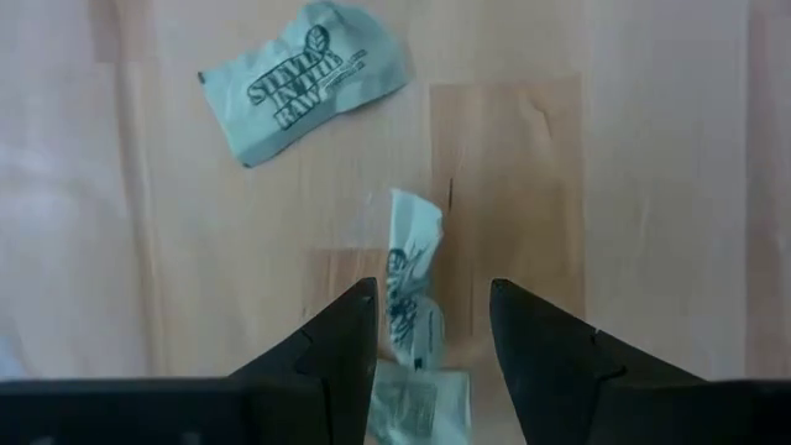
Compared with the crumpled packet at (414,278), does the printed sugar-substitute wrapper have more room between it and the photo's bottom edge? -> yes
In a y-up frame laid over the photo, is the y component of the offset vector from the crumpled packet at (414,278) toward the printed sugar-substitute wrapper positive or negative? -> positive
